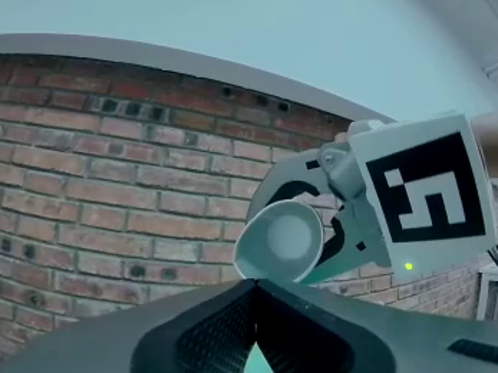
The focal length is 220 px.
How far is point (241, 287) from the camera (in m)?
0.096
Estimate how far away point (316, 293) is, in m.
0.090
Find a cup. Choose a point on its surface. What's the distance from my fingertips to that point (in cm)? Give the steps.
Where the fingertips would meet: at (270, 275), depth: about 11.0 cm
Cup: at (280, 243), depth: about 18.0 cm
Ahead = object depth - fingertip depth = 18.0 - 11.0 = 7.0 cm
Right of the fingertips: about 1.4 cm
Down from the fingertips: about 0.4 cm
Total distance = sqrt(ahead^2 + right^2 + down^2) = sqrt(7.0^2 + 1.4^2 + 0.4^2) = 7.1 cm
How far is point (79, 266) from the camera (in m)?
0.416
